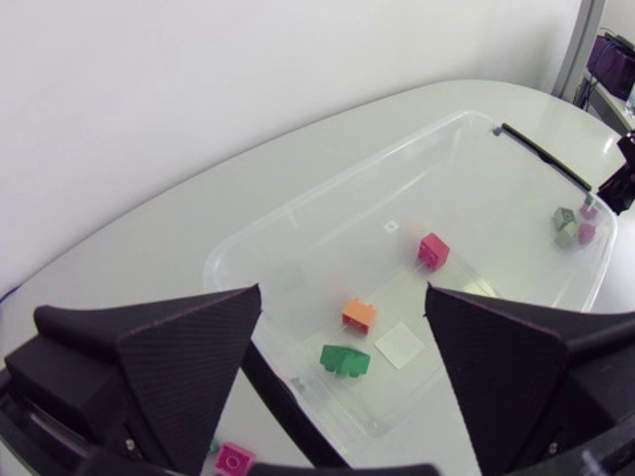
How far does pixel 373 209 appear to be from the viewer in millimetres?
241

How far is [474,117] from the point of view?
0.797ft

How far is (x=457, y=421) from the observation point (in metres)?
0.246

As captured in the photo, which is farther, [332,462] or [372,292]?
[372,292]

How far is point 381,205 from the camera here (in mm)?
245

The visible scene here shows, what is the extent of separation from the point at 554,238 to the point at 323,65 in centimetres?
45.2

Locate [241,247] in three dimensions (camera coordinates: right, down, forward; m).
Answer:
(-0.047, 0.006, 0.180)

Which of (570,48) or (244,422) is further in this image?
(570,48)

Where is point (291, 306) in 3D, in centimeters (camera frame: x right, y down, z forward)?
(-2.2, 5.8, 25.2)

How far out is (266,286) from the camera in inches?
8.44

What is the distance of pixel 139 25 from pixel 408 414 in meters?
0.557

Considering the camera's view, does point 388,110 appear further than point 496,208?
Yes

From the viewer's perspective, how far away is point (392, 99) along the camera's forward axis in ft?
1.889

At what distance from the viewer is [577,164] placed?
17.28 inches

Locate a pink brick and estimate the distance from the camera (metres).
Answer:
[431, 249], 0.335 metres

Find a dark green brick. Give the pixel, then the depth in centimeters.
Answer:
(344,360), 25.8 centimeters

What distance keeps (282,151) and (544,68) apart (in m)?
1.305

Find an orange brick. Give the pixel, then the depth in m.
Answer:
(360, 314), 0.297 m

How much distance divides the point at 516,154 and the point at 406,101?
0.409 metres

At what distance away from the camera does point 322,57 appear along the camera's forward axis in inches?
17.87
